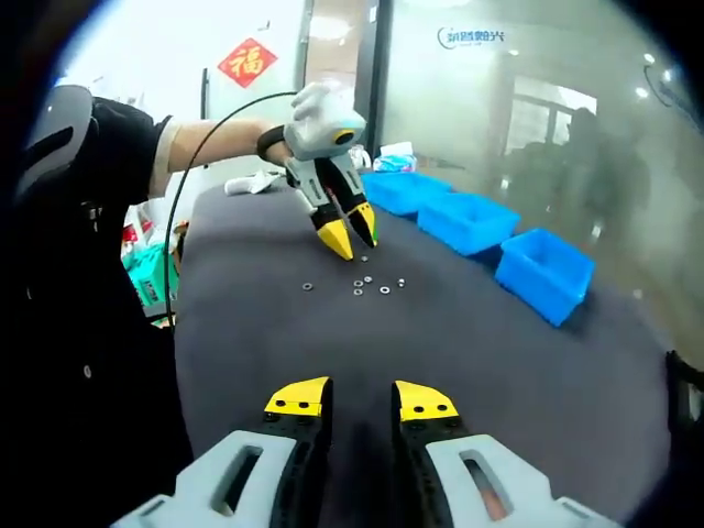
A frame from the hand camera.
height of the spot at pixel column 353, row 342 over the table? It's 0.000 meters up.
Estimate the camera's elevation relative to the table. The camera is at 0.150 meters.
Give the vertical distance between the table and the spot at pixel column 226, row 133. It's 0.156 meters up.
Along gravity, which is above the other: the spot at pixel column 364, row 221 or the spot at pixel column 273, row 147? It's the spot at pixel column 273, row 147.
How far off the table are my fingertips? I'd estimate 0.032 meters.
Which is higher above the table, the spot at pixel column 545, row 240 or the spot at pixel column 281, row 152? The spot at pixel column 281, row 152 is higher.
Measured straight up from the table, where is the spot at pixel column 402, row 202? It's 0.028 meters up.
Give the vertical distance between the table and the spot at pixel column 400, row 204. Its height is 0.023 meters.
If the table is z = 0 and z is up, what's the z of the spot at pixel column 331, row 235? Its height is 0.039 meters.
